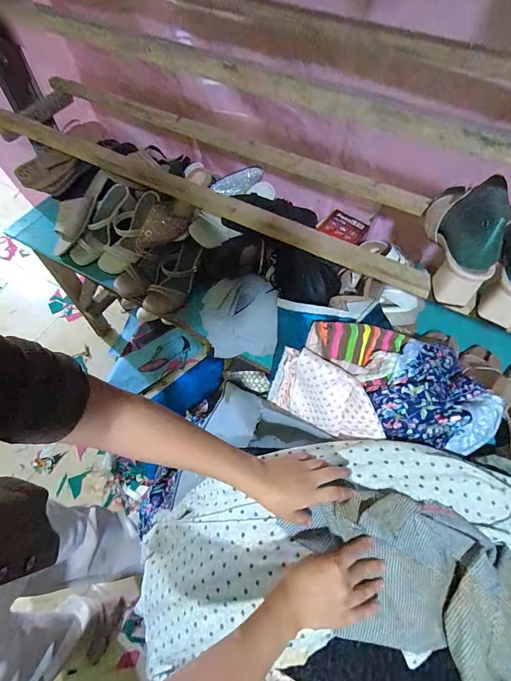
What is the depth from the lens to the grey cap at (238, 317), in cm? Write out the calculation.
Edge pixels: (238, 278), (238, 356)
Actual size across the line of sight: about 17.3 cm
Size in pixels = 356 - 278 = 78 px
Focal length: about 320 px
Depth = focal length * actual size / size in pixels = 320 * 17.3 / 78 = 71.0 cm
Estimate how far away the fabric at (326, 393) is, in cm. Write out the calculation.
Edge pixels: (275, 375), (385, 437)
Actual size across the line of sight: about 22.5 cm
Size in pixels = sqrt((385 - 275)^2 + (437 - 375)^2) = 126 px
Depth = focal length * actual size / size in pixels = 320 * 22.5 / 126 = 57.1 cm
